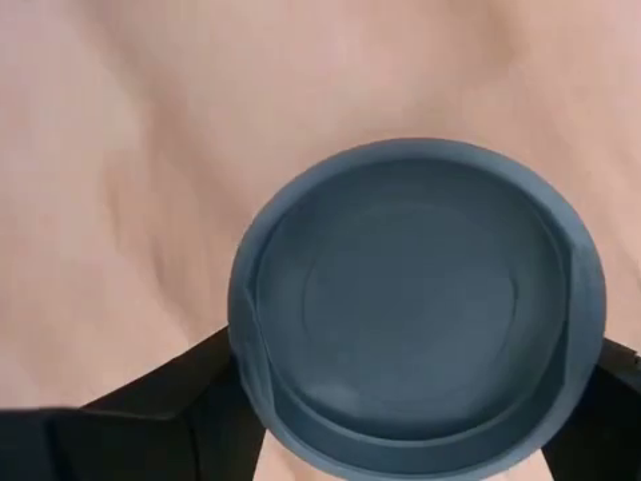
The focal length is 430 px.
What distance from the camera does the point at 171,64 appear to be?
0.591ft

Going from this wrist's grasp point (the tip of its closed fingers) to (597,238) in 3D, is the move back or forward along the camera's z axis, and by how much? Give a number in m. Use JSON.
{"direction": "forward", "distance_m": 0.052}

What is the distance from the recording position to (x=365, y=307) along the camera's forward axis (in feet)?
0.270

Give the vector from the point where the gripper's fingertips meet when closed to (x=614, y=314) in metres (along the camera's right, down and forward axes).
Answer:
(0.099, 0.010, 0.057)

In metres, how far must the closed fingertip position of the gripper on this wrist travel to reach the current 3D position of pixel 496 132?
0.092

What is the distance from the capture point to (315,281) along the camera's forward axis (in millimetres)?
82

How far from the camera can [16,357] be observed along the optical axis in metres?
0.235

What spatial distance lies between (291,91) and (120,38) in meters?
0.074

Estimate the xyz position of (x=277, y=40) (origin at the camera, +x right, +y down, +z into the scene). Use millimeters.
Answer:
(-16, -77, 169)

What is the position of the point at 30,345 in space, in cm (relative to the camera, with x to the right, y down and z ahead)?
(-14.6, 5.3, 23.1)

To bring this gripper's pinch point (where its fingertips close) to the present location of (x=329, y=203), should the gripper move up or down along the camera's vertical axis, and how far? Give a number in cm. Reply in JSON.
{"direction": "up", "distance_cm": 2.6}

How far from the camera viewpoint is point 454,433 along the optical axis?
0.267 ft

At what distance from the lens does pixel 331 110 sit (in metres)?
0.170

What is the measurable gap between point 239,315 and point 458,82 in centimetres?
12.6

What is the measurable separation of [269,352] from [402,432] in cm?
3.0

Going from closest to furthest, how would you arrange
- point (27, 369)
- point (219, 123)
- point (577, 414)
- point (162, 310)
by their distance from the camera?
point (577, 414), point (219, 123), point (162, 310), point (27, 369)

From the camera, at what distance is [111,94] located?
189 millimetres

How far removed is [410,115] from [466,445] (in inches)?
4.78

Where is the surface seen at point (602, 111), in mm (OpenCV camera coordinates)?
(103, -47, 149)

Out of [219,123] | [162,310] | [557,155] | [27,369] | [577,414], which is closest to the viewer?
[577,414]

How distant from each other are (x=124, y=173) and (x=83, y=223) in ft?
0.110

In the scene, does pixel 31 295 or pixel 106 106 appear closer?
pixel 106 106

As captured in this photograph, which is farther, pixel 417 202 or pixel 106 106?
pixel 106 106

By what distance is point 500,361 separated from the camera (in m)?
0.079

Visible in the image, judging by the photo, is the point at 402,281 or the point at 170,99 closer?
the point at 402,281

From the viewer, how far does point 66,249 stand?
0.696 feet

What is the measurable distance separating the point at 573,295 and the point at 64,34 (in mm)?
210
